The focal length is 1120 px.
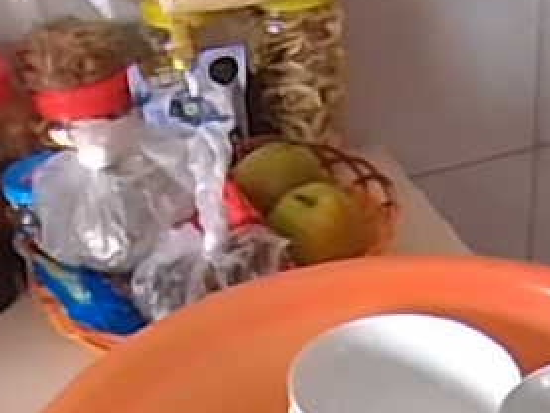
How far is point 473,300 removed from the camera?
1.939ft

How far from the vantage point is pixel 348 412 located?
548 millimetres

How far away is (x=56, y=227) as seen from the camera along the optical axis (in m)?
0.685

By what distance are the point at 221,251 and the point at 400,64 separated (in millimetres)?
385

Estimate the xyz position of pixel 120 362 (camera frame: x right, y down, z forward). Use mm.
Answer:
(-73, 74, 529)

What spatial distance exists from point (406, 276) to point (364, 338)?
0.060m

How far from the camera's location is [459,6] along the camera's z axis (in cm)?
98.9

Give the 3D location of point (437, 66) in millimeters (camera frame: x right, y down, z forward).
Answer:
(146, -126, 1001)

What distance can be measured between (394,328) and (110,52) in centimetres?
37.3

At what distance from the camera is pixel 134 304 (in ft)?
2.222

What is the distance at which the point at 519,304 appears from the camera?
0.582m

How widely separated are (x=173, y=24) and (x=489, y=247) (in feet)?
1.496

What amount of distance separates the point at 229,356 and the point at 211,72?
318 mm

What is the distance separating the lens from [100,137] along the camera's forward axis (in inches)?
26.91

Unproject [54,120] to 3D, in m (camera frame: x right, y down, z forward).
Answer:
(-0.165, -0.065, 0.836)

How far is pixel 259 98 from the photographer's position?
89.4 centimetres

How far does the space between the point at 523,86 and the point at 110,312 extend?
1.730ft

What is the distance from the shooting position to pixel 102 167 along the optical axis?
0.685 metres
